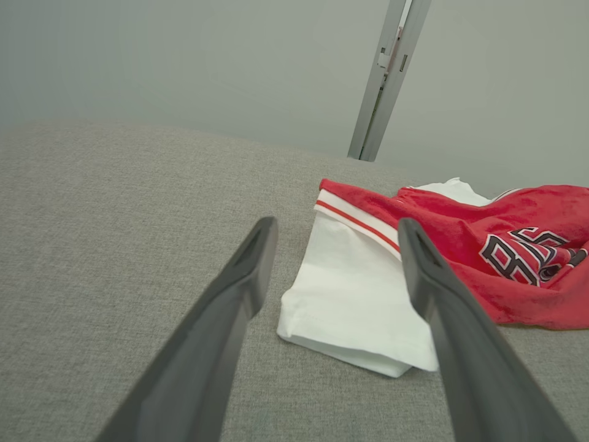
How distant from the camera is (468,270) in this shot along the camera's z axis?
217mm

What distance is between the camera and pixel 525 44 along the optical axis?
22.63 inches

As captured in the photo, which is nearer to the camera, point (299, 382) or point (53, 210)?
point (299, 382)

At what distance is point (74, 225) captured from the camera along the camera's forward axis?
0.244 meters

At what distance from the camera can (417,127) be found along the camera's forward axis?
700 millimetres

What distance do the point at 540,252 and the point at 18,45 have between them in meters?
0.954

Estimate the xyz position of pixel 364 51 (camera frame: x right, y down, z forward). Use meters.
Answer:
(0.148, -0.360, 0.606)

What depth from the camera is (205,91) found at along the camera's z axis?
0.673m

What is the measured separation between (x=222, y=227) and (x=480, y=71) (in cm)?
68.5

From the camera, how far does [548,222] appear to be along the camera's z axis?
0.273 meters

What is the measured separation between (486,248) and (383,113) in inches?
21.15

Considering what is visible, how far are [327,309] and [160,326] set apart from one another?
10.3 centimetres

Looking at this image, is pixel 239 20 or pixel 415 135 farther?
pixel 415 135

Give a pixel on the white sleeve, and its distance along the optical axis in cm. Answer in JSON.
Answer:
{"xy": [353, 301], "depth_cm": 20.6}

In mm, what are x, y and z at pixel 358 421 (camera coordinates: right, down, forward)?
(36, 112, 166)

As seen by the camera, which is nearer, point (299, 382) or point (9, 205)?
point (299, 382)

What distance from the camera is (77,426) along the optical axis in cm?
15.1

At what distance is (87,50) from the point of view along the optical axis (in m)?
0.633
